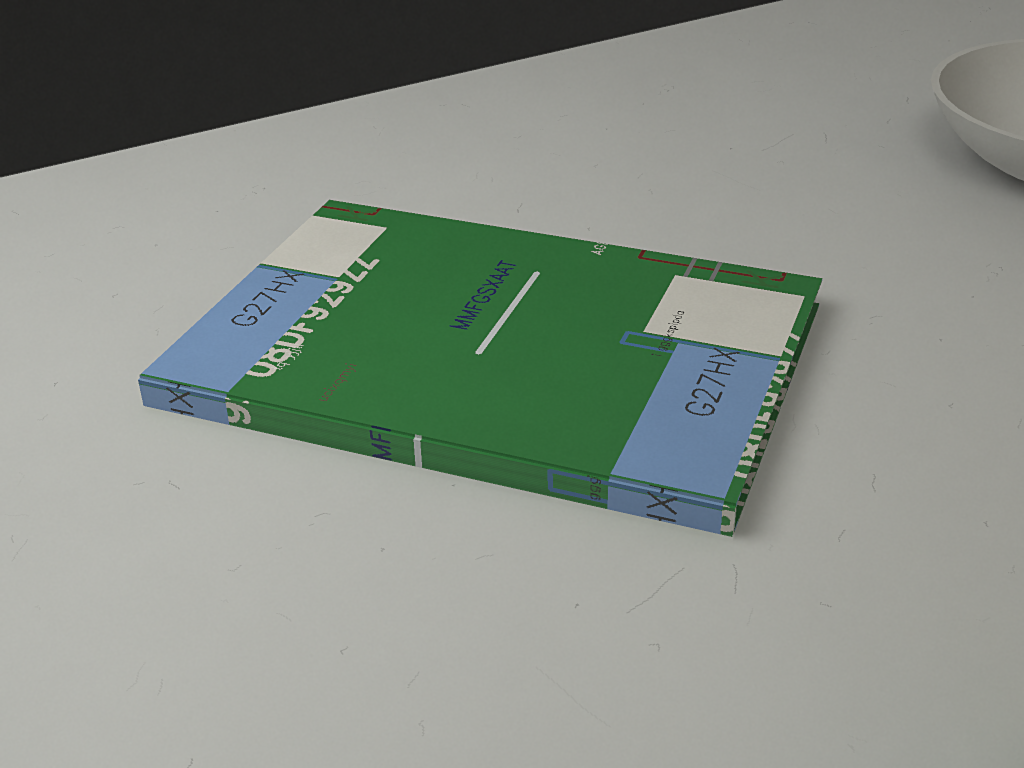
(1) which one is more distant the surface at x=428, y=429 or the surface at x=569, y=281
Solution: The surface at x=569, y=281
(2) At what distance from the camera does the surface at x=623, y=296 appear, in metres?
Solution: 0.43 m
(3) Which of the surface at x=754, y=245 and the book at x=504, y=359 is the camera farther from?
Solution: The surface at x=754, y=245
(4) Measured from the camera, is the surface at x=437, y=295 farther than the surface at x=425, y=440? (yes/no)
Solution: Yes
